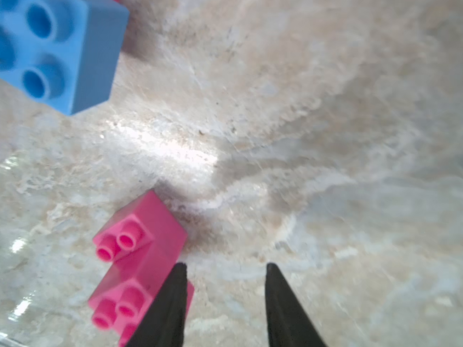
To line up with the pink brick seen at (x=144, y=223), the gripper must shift left.
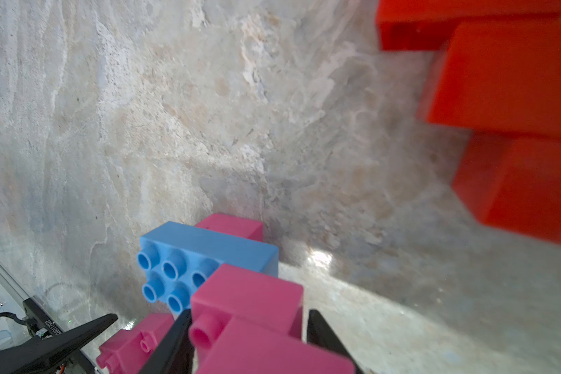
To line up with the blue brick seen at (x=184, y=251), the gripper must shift left.
